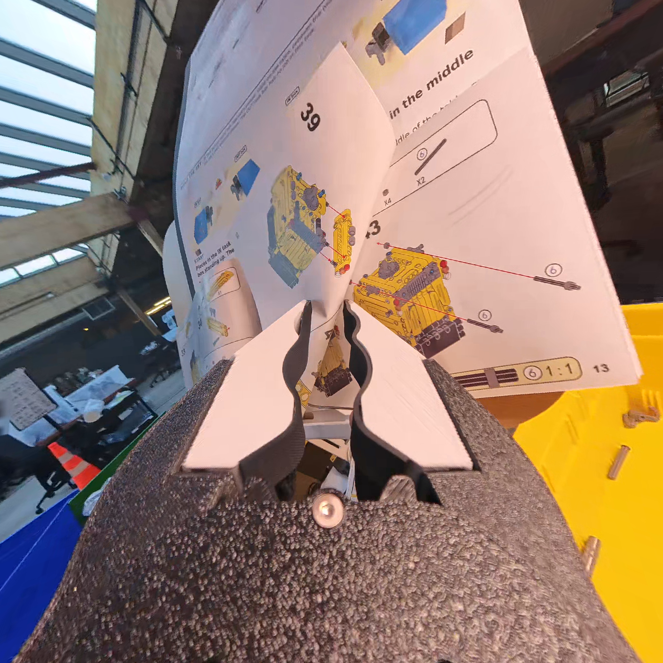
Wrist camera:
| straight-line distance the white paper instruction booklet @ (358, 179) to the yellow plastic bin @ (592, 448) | 25.0 centimetres |
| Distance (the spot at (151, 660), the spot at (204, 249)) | 27.0 centimetres |
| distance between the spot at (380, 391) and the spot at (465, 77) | 13.5 centimetres |
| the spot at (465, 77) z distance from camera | 11.7 centimetres |
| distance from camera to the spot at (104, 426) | 231.5 centimetres |
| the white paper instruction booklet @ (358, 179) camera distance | 14.2 centimetres |
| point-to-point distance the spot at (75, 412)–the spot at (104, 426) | 32.2 centimetres |
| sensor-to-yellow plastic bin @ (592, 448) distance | 20.5 centimetres |
